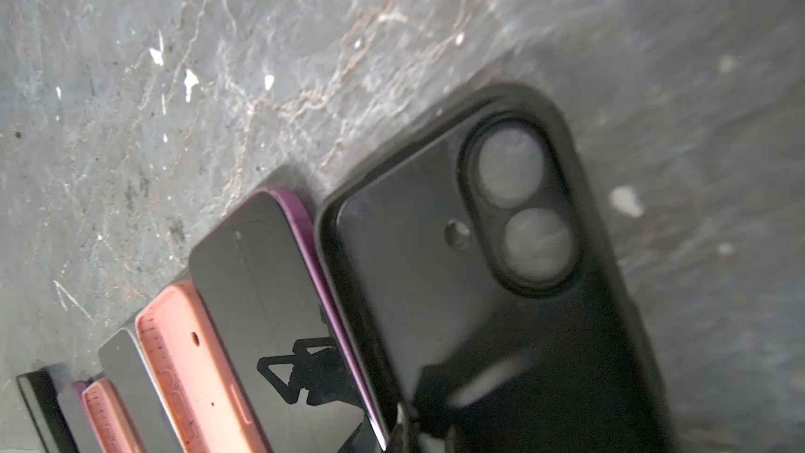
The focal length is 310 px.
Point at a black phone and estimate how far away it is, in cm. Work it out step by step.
Location: (489, 311)
Endpoints: (376, 395), (630, 299)
Size in the image = sqrt((630 - 376)^2 + (395 - 299)^2) = 272 px
Real size: about 7.8 cm
Depth = focal length * real size / size in the image = 310 * 7.8 / 272 = 8.9 cm
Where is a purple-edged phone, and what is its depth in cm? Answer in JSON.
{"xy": [256, 276], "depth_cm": 11.7}
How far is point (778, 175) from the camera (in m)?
0.054
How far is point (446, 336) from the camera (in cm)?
9.0
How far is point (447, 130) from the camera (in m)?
0.077
